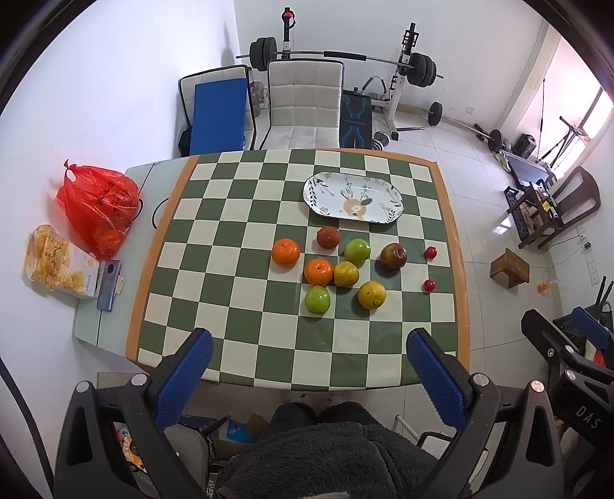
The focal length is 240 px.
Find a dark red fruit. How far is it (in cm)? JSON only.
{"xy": [328, 237], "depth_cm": 53.9}
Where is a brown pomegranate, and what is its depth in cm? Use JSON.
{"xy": [393, 256], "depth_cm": 51.8}
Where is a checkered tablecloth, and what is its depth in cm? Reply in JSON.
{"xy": [246, 307], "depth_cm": 52.3}
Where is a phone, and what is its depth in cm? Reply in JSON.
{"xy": [109, 284], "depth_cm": 52.0}
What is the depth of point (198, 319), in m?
0.51
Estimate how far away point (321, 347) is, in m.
0.49
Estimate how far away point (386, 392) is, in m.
1.06
